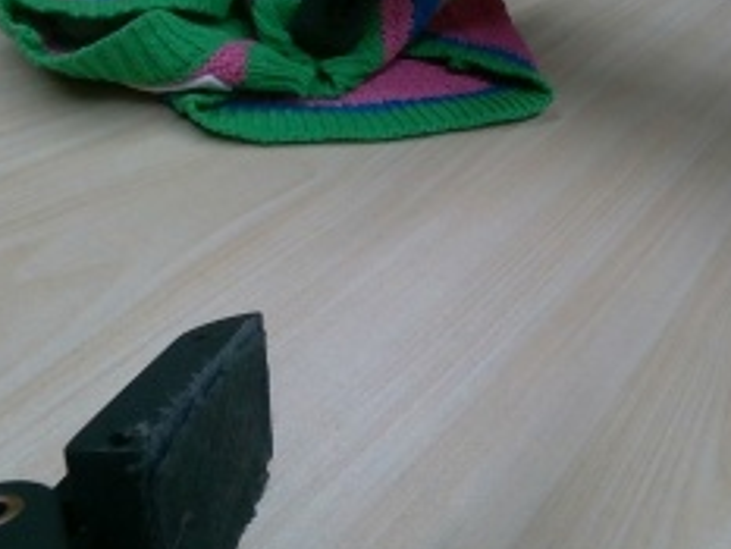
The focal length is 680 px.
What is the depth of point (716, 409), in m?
0.20
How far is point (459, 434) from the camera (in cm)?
17.5
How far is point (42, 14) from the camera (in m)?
0.23
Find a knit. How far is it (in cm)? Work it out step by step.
Pixel: (261, 32)
Endpoints: (10, 40), (522, 40)
Apparent size = 522 - 10 = 512 px
Actual size ≈ 19.8 cm
Depth = focal length * actual size / apparent size = 680 * 19.8 / 512 = 26.3 cm
